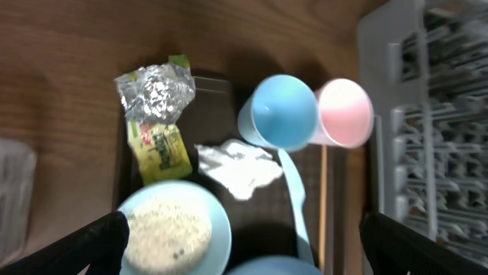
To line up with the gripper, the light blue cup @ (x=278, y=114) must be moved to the left in this image.
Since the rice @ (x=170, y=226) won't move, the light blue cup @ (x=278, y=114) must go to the left in the image to meet it.
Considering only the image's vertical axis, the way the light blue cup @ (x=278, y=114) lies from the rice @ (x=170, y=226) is up.
